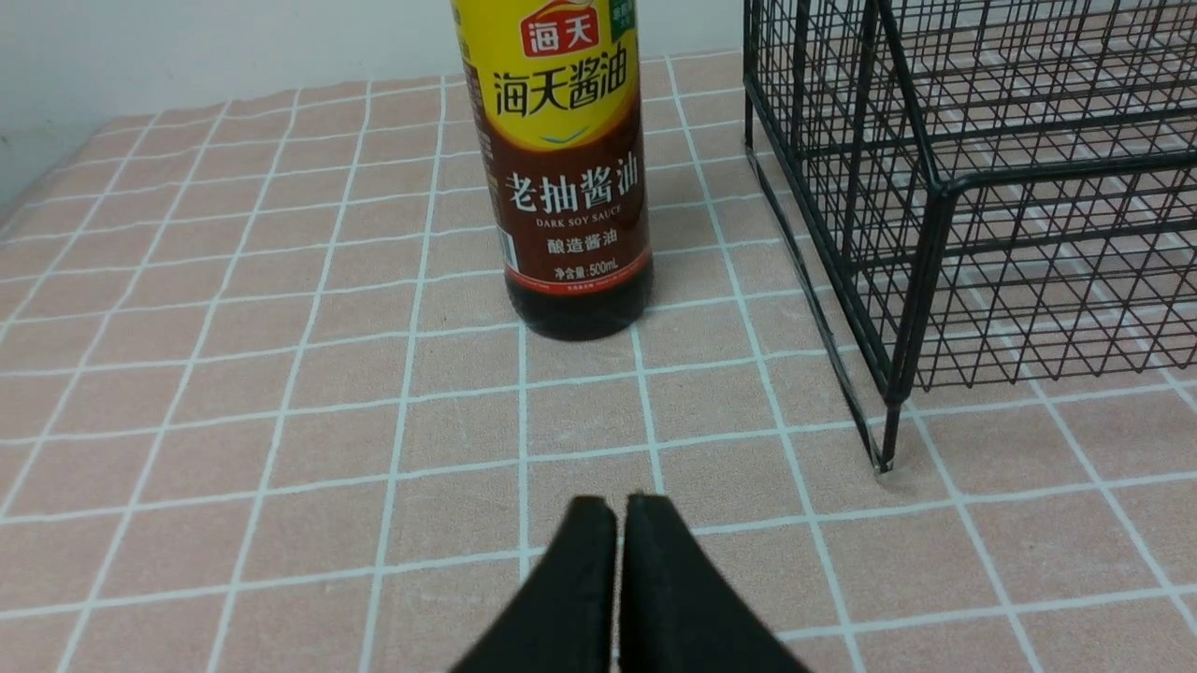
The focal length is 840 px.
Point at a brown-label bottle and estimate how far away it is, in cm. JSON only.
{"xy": [569, 188], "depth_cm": 32.2}
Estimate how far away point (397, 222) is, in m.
0.47
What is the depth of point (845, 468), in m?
0.31
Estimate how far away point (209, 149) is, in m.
0.56
